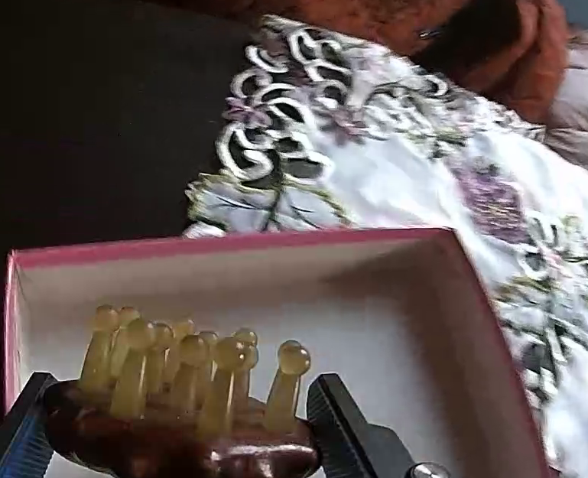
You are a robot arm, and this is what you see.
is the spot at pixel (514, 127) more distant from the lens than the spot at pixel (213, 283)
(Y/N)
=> Y.
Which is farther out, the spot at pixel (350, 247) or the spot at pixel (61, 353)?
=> The spot at pixel (350, 247) lies farther out.
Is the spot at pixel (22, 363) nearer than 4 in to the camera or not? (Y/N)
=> N.
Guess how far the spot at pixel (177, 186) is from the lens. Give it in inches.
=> I'd estimate 8.1 in.
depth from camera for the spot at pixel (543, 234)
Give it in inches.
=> Roughly 11.8 in from the viewpoint.
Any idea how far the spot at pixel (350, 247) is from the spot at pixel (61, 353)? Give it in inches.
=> About 4.6 in apart.
